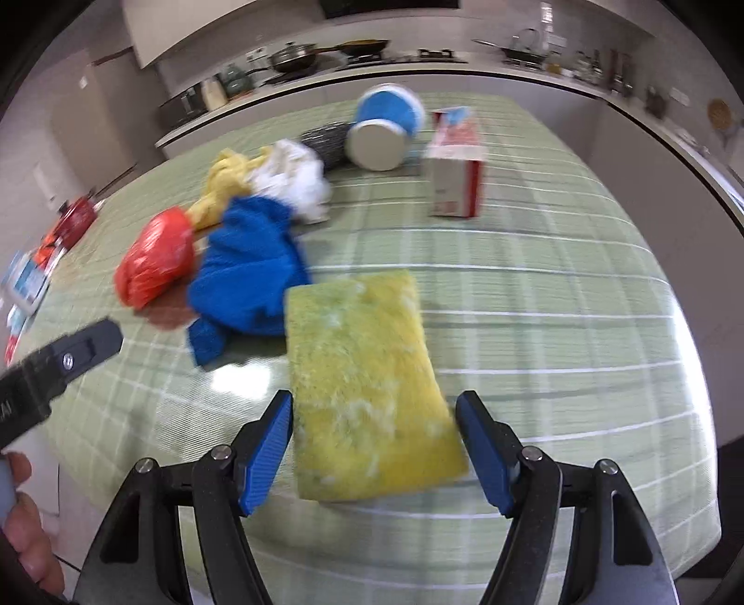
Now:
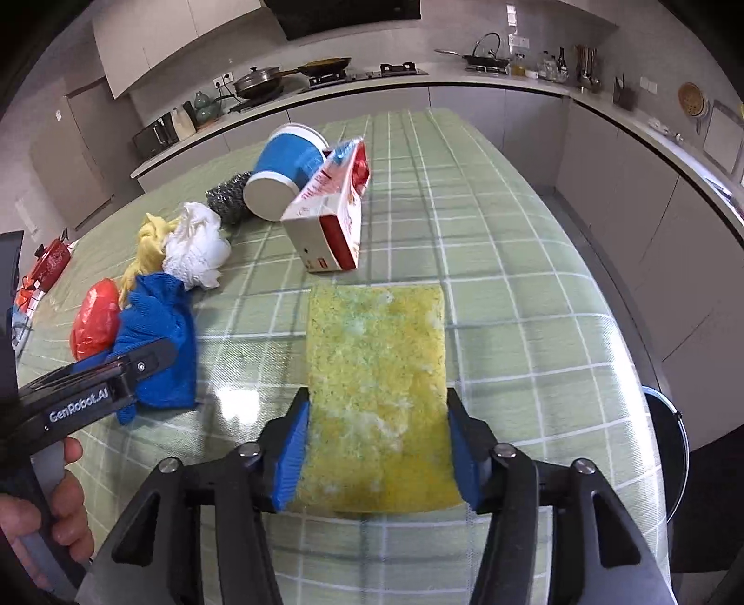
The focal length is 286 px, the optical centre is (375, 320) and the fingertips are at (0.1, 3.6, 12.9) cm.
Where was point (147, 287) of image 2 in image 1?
[251, 208]
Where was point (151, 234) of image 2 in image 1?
[232, 168]
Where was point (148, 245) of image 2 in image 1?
[229, 177]
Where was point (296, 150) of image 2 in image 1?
[399, 107]
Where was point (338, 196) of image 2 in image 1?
[476, 147]
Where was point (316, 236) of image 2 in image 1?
[457, 178]
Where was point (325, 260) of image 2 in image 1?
[456, 204]
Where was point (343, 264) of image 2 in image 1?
[474, 210]
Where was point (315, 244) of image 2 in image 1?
[454, 186]
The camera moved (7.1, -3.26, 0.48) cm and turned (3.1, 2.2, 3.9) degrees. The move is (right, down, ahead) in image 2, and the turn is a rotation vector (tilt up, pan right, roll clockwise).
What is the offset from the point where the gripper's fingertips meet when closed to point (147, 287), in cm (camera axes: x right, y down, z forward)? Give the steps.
In image 1: (251, 208)
Lens distortion: too large to triangulate
Depth by eye ≈ 15.2 cm
Right of the camera ≈ -16.0 cm
Down from the camera ≈ -2.3 cm
From the fingertips = (right, down, depth) − fingertips = (-16.0, -2.3, 15.2) − (0.1, 3.6, 12.9) = (-16.1, -5.9, 2.3) cm
Would closing now pinch that exact spot? no
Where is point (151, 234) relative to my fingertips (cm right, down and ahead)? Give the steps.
In image 1: (232, 168)
Lens distortion: too large to triangulate
Depth by eye ≈ 20.5 cm
Right of the camera ≈ -21.8 cm
Down from the camera ≈ -8.4 cm
From the fingertips = (right, down, depth) − fingertips = (-21.8, -8.4, 20.5) − (0.1, 3.6, 12.9) = (-21.9, -12.0, 7.6) cm
Would closing now pinch that exact spot? no
